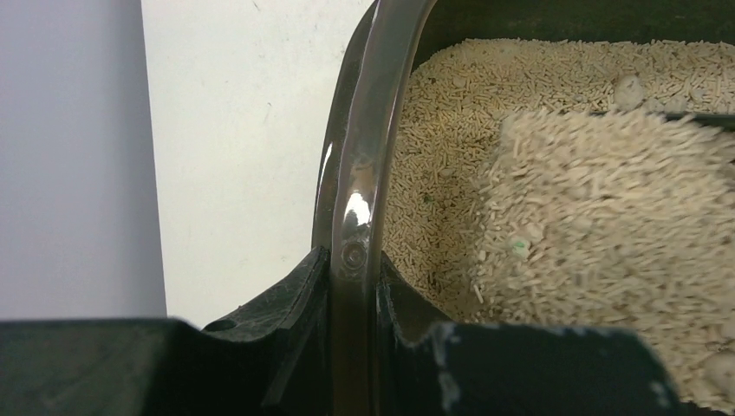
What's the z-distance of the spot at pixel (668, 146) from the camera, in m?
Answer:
0.197 m
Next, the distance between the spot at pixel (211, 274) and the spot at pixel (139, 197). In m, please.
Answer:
0.170 m
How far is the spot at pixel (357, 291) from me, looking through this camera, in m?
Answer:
0.109 m
